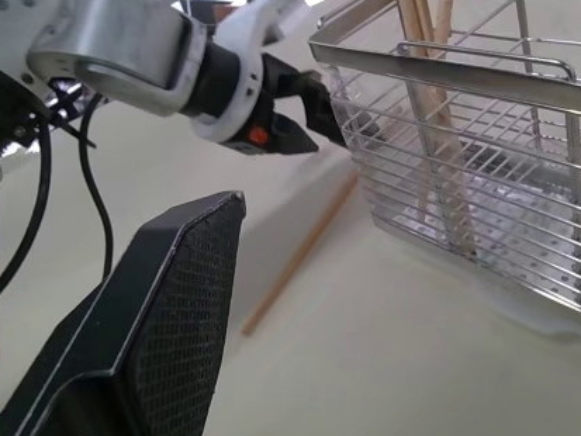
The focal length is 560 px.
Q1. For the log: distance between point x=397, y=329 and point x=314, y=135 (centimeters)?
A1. Around 22 centimeters

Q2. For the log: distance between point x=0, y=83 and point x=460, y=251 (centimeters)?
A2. Around 25 centimeters

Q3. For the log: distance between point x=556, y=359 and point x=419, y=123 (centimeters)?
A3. Around 12 centimeters

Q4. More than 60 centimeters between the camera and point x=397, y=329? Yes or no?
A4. No

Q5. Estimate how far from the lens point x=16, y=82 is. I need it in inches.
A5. Around 11 inches

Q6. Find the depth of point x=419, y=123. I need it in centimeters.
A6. Around 24 centimeters

